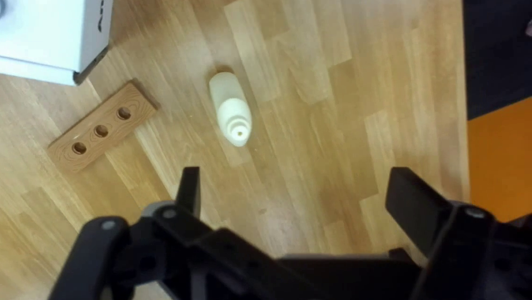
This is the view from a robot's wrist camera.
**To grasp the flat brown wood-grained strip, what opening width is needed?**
4.1cm.

